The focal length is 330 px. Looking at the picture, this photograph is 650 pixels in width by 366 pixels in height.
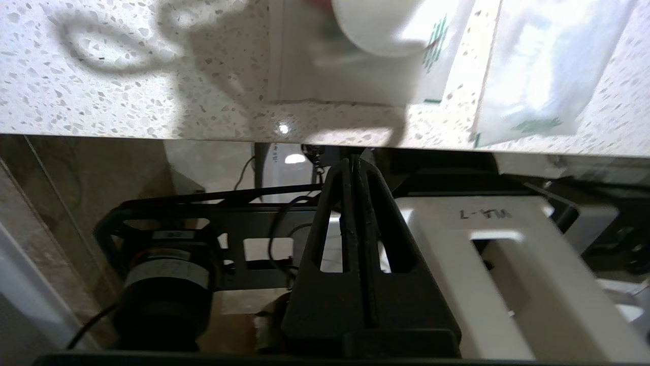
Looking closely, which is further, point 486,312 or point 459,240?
point 459,240

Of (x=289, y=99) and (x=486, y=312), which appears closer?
(x=289, y=99)

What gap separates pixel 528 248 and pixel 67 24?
40.4cm

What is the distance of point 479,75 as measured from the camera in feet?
0.610

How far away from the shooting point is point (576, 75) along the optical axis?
7.51 inches

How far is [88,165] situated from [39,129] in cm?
65.7

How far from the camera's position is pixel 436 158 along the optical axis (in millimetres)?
440

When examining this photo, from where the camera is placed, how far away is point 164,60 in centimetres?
16.3

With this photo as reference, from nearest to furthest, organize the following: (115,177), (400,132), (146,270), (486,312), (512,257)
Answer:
(400,132), (486,312), (146,270), (512,257), (115,177)

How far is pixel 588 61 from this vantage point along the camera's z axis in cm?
18.5

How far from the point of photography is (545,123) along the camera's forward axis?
0.693 feet

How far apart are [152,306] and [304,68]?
260 mm

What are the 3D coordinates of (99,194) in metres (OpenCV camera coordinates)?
(-0.532, 0.023, 0.780)

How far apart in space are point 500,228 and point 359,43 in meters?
0.283

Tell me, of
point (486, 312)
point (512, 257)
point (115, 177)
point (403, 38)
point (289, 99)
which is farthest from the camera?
point (115, 177)

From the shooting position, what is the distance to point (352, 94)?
182mm

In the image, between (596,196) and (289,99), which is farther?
(596,196)

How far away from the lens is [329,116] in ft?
0.640

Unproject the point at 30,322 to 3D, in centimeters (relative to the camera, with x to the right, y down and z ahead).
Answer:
(-67.2, 31.5, 74.9)

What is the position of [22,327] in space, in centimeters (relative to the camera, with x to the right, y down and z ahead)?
(-67.6, 31.9, 73.5)

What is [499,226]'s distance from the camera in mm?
354

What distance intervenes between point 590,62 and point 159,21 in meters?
0.230

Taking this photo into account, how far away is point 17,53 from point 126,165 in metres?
0.861
